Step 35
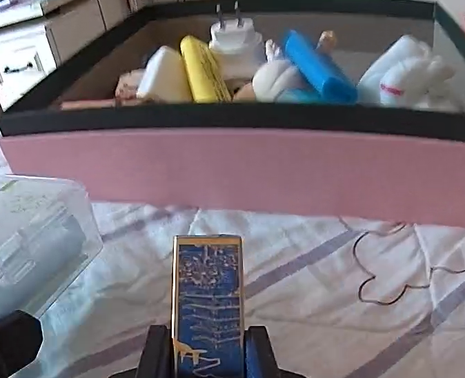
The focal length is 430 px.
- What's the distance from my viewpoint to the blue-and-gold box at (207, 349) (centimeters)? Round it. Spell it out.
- Eleven centimetres.
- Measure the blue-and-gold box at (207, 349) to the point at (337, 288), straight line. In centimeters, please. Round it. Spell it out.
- Eight centimetres.
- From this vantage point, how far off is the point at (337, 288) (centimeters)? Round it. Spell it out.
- Seventeen centimetres.
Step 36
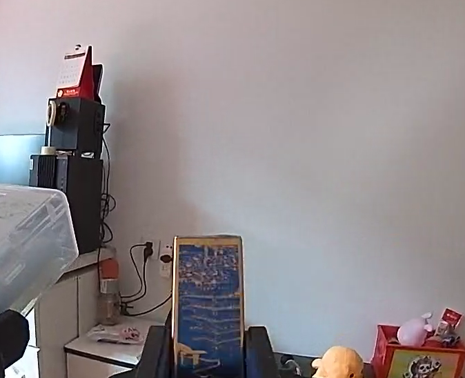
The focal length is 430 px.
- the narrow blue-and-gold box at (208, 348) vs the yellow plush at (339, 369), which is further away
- The yellow plush.
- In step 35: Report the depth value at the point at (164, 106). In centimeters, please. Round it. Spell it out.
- Nineteen centimetres.
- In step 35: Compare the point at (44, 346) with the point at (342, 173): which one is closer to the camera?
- The point at (44, 346).
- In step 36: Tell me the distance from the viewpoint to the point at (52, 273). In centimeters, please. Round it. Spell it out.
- Fifteen centimetres.
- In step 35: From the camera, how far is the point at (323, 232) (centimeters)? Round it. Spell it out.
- Nineteen centimetres.
